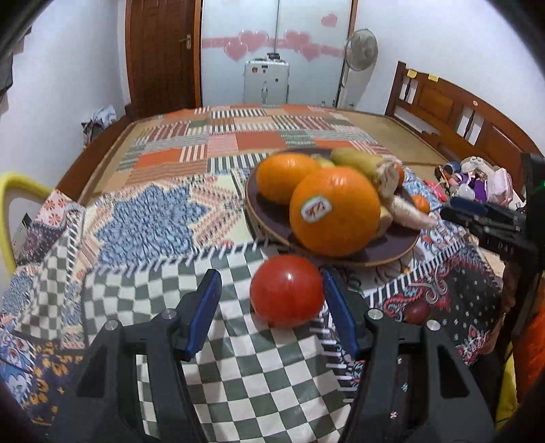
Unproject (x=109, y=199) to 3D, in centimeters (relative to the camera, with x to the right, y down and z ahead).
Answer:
(-22.4, -2.9, 22.2)

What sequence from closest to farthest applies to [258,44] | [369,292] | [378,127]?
[369,292] < [378,127] < [258,44]

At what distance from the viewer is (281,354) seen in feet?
0.388

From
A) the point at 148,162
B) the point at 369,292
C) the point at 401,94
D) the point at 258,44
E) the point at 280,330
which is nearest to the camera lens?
the point at 280,330

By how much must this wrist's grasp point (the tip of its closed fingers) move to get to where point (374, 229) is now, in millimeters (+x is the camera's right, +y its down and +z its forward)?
(72, -28, 5)

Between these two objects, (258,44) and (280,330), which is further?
(258,44)

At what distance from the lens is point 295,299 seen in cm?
11.2

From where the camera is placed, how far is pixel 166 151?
2.215 ft

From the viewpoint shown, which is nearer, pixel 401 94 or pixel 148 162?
pixel 148 162

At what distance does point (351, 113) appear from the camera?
1.226 metres

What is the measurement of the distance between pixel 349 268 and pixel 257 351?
0.343 ft

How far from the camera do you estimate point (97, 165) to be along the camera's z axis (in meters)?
0.591

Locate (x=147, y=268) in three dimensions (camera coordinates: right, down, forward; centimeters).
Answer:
(-11.1, 4.3, 15.8)

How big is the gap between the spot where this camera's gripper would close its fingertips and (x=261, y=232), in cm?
7.1

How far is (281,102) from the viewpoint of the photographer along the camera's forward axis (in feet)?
5.075

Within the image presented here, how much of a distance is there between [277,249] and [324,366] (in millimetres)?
107

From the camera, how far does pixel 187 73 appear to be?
184.4 centimetres

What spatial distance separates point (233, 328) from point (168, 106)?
107.67 inches

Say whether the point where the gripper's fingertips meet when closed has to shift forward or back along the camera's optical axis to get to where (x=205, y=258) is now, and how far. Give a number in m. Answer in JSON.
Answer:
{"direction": "forward", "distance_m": 0.041}

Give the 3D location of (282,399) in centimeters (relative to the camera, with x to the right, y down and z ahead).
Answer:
(0.6, 11.1, 9.4)

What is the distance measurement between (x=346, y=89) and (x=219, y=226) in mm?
2159

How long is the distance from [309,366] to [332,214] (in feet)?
0.334

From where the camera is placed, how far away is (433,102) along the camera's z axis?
92.6 cm

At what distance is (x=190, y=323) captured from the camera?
0.069 m

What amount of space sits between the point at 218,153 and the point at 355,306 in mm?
682

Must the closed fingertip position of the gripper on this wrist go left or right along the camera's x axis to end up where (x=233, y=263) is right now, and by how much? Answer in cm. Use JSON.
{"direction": "left", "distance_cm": 3.3}

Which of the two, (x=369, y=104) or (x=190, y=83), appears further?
(x=190, y=83)
